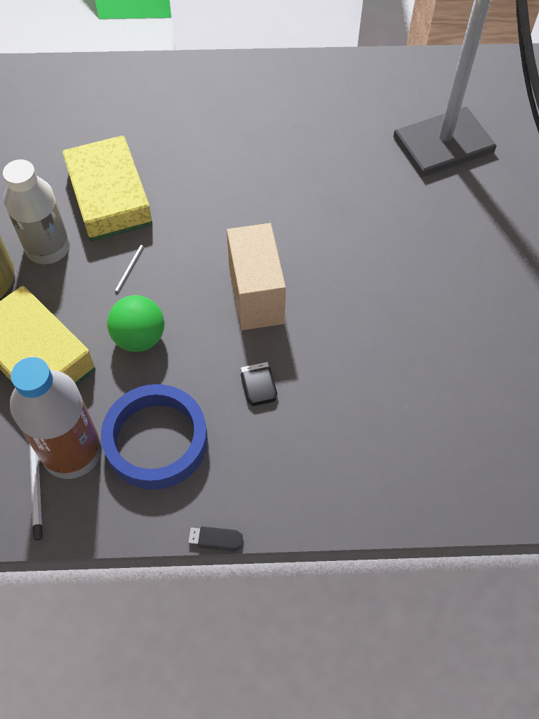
By how much does the camera's distance to pixel (428,150) exceed its distance to the box @ (256,276) (cm)?

15.2

For the log: distance between the plug @ (258,384) and the box @ (256,276) (cm)?

10.6

Can you measure the bottle @ (34,213) to pixel (107,232) (cm)?

9.9

distance from pixel (264,385) to pixel (60,190) (cm)?

34.9

